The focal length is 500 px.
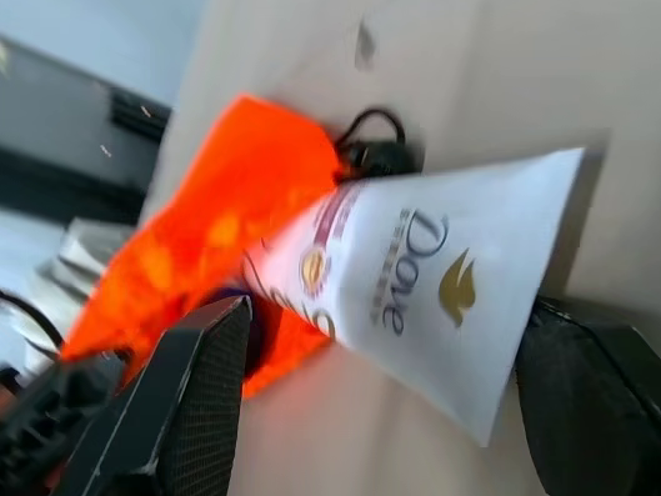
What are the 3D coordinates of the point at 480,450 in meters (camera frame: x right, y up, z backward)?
(0.030, -0.040, -0.095)

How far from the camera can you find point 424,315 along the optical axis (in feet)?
0.344

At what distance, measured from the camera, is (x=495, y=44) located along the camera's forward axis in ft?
0.418

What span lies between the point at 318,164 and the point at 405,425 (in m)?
0.086

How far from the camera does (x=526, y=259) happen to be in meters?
0.089

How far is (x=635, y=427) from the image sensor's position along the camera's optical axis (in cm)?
5.9

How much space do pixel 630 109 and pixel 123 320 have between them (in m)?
0.155

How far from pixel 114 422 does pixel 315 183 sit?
0.355ft

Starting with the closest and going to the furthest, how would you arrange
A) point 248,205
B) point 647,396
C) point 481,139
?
point 647,396 → point 481,139 → point 248,205

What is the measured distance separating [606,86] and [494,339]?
5.4cm

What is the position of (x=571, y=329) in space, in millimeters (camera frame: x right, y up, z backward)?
(38, -13, -77)

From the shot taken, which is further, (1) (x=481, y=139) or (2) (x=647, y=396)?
(1) (x=481, y=139)

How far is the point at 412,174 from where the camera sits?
0.145 metres

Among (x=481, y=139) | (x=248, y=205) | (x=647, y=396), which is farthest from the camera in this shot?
(x=248, y=205)

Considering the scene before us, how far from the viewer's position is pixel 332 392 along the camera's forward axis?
0.149 meters

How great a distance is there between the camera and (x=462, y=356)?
0.096 m

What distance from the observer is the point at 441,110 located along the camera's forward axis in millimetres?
140

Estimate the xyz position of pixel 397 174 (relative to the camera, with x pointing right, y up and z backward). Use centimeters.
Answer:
(2.0, 2.1, -14.4)

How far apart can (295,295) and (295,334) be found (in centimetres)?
2.8

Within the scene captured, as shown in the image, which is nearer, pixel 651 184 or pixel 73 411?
pixel 651 184

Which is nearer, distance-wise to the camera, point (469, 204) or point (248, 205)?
point (469, 204)

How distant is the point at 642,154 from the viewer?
0.087 meters

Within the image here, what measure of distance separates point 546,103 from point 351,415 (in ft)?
0.309
